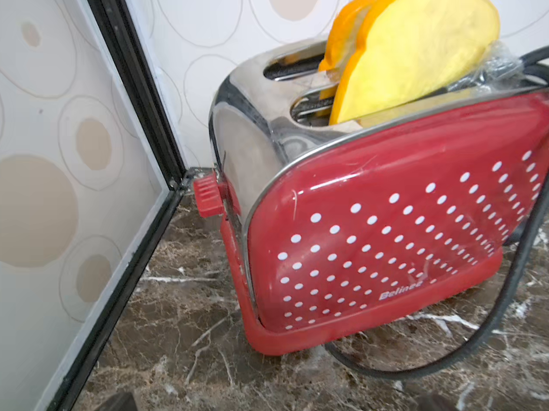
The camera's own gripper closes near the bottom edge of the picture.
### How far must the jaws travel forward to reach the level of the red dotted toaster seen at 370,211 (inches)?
3.8 in.

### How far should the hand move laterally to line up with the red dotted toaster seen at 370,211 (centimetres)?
Right 5.5 cm.

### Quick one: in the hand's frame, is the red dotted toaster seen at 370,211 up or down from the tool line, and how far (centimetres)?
Up 2.6 cm.

